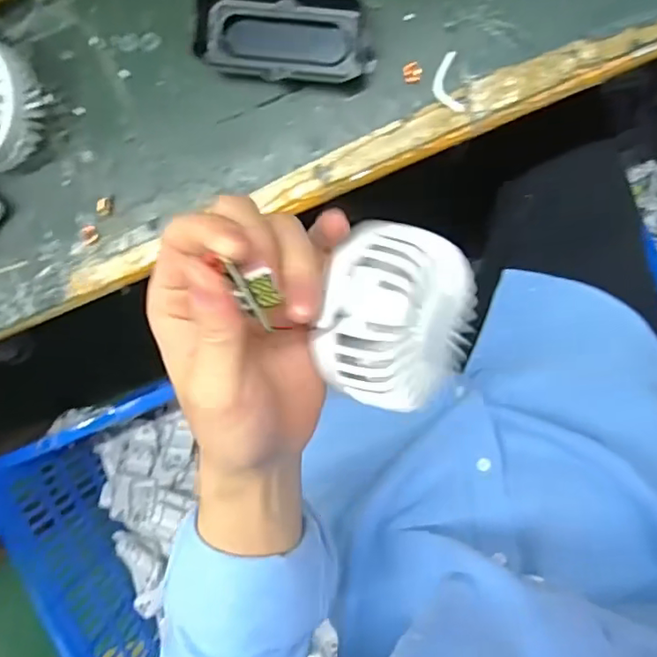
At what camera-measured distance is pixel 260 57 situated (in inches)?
14.36

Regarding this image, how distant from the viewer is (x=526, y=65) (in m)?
0.35

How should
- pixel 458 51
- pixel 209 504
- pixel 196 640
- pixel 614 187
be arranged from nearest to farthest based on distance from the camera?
pixel 209 504, pixel 196 640, pixel 458 51, pixel 614 187

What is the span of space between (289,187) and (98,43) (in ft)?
0.52

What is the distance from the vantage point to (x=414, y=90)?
0.36 m

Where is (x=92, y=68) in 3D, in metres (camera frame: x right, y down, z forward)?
(-0.159, -0.177, 0.389)

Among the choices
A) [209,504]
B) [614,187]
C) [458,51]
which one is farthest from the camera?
[614,187]

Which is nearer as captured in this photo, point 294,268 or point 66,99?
point 294,268

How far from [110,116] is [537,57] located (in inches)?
11.27

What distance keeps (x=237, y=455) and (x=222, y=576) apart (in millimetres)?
103

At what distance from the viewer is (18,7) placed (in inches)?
15.19

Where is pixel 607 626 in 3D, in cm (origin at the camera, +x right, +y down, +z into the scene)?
(13.6, 14.5, 26.4)

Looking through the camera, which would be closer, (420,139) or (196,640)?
(196,640)

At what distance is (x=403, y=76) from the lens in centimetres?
35.6

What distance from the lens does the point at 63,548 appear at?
0.89 meters

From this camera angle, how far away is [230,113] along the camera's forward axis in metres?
0.38

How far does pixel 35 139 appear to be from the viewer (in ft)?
1.30

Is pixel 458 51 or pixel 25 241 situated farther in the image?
pixel 25 241

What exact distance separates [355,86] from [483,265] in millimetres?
241

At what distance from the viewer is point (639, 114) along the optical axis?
0.82 metres

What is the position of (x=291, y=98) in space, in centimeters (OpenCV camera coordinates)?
(-2.3, -15.2, 37.1)

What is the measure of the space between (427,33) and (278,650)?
0.38 metres

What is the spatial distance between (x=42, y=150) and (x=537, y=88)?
1.103 ft
